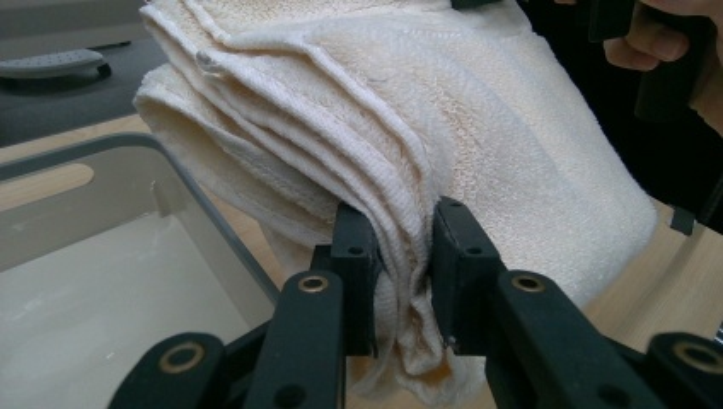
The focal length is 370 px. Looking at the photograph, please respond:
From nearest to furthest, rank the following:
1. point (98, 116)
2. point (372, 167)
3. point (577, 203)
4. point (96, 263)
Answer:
1. point (372, 167)
2. point (577, 203)
3. point (96, 263)
4. point (98, 116)

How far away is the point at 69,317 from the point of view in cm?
27.5

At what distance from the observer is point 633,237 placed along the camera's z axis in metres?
0.153

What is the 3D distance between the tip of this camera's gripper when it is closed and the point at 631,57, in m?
0.185

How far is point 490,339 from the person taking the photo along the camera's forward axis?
76 mm

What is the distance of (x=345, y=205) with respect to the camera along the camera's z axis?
0.095m

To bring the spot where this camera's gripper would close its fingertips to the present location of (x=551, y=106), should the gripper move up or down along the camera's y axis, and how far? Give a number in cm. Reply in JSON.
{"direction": "up", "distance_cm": 5.1}

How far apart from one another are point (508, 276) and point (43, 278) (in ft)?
1.195

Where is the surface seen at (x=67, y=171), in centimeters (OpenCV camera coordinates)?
(-26.0, -2.9, 32.5)

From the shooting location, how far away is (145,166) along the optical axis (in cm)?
31.8

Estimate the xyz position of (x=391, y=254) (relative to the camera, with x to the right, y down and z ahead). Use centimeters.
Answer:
(0.8, 1.3, 9.3)

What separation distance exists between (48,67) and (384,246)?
1.922 m

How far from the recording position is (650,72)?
207mm

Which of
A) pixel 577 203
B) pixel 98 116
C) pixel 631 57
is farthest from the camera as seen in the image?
pixel 98 116

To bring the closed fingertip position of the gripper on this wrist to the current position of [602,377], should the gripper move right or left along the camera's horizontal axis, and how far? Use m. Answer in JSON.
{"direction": "right", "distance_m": 0.021}

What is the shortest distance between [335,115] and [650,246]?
434 mm

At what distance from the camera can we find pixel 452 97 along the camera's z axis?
0.111m

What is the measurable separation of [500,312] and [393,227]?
1.31 inches

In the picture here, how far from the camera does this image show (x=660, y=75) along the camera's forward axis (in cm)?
20.4

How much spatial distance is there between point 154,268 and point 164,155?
9.6 cm

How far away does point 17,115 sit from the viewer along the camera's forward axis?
1367 millimetres

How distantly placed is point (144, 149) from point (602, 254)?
32.7cm

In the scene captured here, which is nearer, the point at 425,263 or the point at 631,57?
the point at 425,263

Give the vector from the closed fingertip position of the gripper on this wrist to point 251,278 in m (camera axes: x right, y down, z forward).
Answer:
(-0.078, 0.040, 0.116)

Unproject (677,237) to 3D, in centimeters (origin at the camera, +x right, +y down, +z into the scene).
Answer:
(34.9, 3.7, 40.1)

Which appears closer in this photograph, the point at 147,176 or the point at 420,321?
the point at 420,321
